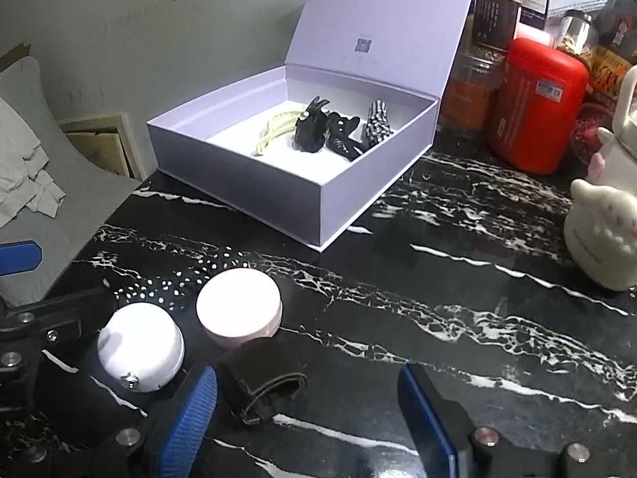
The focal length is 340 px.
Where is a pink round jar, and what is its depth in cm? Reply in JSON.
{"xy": [238, 305], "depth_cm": 19.6}
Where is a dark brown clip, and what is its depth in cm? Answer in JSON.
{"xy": [262, 383], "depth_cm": 14.3}
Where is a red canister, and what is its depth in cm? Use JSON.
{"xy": [536, 106], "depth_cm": 26.9}
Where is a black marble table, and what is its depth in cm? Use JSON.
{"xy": [502, 338], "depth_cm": 19.8}
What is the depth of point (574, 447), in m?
0.060
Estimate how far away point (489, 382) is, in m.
0.180
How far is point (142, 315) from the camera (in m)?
0.175
